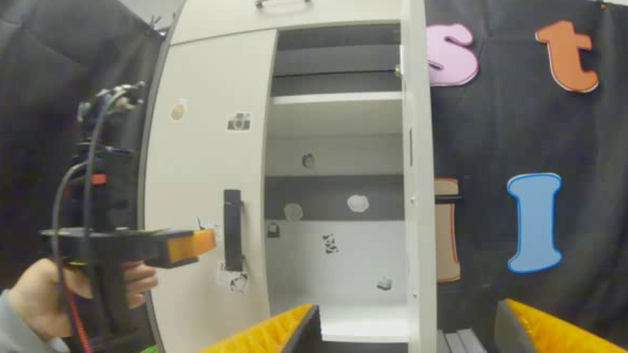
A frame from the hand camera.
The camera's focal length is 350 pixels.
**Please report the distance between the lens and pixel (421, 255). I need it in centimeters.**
26 centimeters.

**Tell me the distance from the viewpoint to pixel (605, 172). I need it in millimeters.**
I'd estimate 684 millimeters.

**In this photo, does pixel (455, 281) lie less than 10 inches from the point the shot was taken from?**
No

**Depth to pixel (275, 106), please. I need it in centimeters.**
Looks like 63 centimeters.

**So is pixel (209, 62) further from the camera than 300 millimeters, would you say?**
Yes

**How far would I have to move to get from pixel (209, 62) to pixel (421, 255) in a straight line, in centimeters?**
Roughly 55 centimeters.

